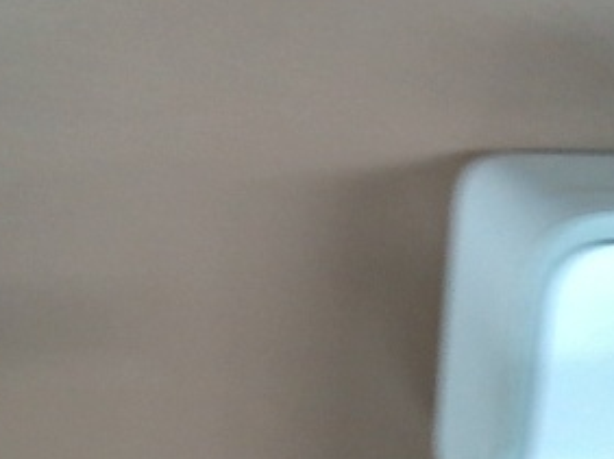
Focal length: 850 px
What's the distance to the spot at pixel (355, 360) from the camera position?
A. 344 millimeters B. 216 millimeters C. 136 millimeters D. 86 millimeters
A.
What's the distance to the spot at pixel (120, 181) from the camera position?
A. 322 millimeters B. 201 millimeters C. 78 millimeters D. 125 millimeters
A.
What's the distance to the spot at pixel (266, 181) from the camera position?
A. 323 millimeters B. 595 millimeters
A.
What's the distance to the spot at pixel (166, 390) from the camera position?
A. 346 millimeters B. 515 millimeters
A.
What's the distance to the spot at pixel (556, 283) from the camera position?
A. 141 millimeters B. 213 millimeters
B.
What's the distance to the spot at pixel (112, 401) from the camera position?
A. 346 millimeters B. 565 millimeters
A.
